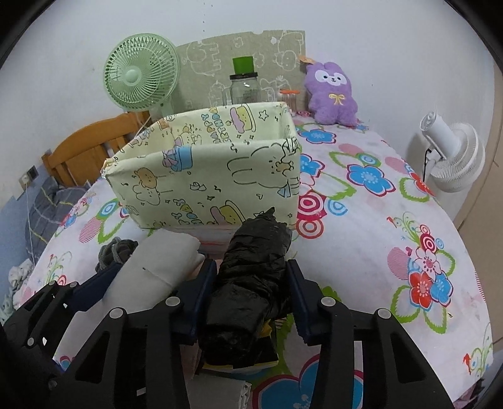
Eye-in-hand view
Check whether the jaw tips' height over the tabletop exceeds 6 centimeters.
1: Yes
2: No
2
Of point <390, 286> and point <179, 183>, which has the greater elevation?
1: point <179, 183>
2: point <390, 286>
1
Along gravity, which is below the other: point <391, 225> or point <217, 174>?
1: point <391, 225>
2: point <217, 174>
1
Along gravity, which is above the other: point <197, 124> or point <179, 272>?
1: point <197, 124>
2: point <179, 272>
1
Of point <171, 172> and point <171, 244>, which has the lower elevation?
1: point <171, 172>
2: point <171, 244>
2
